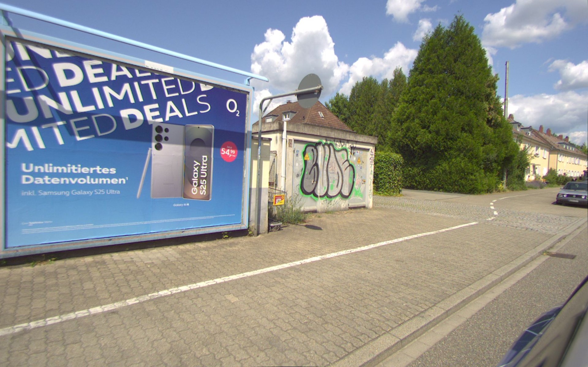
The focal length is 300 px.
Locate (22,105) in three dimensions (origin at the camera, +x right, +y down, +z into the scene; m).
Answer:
(-3.49, -0.93, 3.97)

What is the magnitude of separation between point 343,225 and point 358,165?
3856 mm

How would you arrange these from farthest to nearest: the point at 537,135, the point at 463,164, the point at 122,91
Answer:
1. the point at 537,135
2. the point at 463,164
3. the point at 122,91

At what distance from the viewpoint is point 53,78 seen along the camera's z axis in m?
4.14

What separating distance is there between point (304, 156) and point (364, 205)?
11.9 ft

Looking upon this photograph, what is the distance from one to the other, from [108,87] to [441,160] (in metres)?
23.7

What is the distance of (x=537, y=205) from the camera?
1602 cm

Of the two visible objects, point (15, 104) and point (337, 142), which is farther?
point (337, 142)

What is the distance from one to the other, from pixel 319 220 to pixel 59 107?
633cm

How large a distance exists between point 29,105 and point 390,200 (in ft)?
47.1

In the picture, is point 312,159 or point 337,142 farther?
point 337,142

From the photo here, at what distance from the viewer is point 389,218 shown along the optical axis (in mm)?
9479

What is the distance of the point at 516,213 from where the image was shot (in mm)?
12363

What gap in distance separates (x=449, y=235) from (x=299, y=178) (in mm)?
4257

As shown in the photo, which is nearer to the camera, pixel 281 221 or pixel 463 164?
pixel 281 221

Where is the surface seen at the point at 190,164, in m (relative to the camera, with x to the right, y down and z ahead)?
(-1.79, -0.27, 5.48)

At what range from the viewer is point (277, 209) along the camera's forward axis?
340 inches

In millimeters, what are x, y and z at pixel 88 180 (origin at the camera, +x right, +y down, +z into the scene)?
(-2981, 7, 4492)

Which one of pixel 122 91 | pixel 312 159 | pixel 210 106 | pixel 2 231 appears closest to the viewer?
pixel 2 231

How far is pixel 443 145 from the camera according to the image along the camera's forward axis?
22.6 m

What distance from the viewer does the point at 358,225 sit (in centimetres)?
811

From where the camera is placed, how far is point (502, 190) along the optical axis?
25.3 meters

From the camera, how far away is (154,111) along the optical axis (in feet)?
16.5
